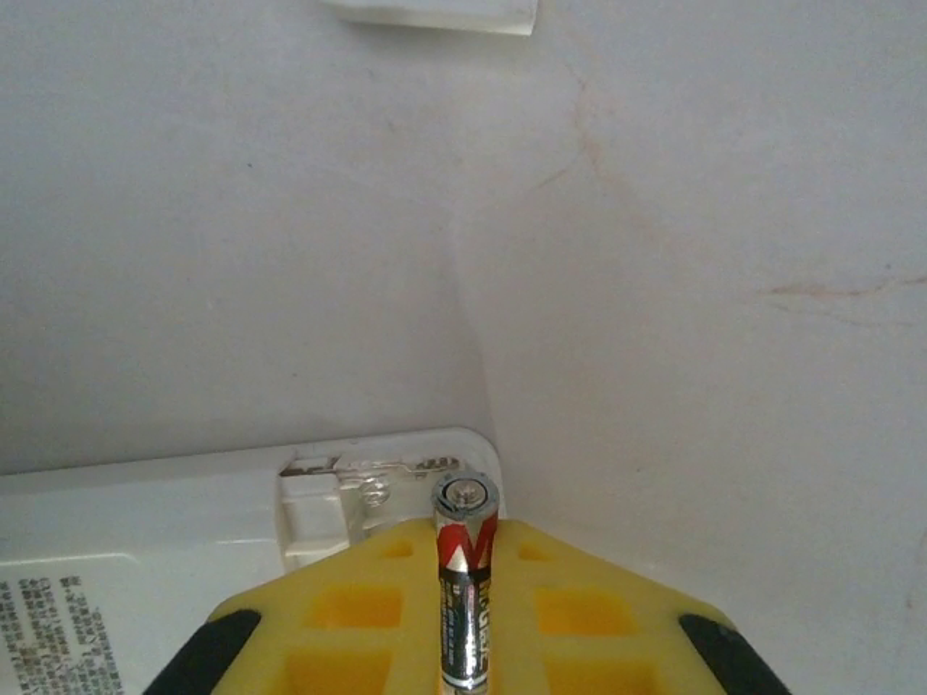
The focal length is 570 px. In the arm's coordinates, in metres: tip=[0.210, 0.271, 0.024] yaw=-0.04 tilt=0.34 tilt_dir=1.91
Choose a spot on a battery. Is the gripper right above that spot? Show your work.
Battery: at (465, 498)
Going straight down, the gripper lands at: (468, 551)
Error right in the image ≈ -0.001 m
Error up in the image ≈ 0.013 m
Image right, in the arm's axes = (cos(yaw), sin(yaw)) = (cos(-0.04), sin(-0.04)) = (0.999, -0.040)
Image up, in the arm's axes = (-sin(yaw), cos(yaw)) = (0.040, 0.999)
Move = error right * image right + error up * image up = -0.001 * (0.999, -0.040) + 0.013 * (0.040, 0.999) = (0.000, 0.013) m
Target = tip + move = (0.210, 0.271) + (0.000, 0.013) = (0.210, 0.284) m
Length of the move = sqrt(0.000^2 + 0.013^2) = 0.013 m
Lined up (within 0.02 m)? 0.013 < 0.02, so yes
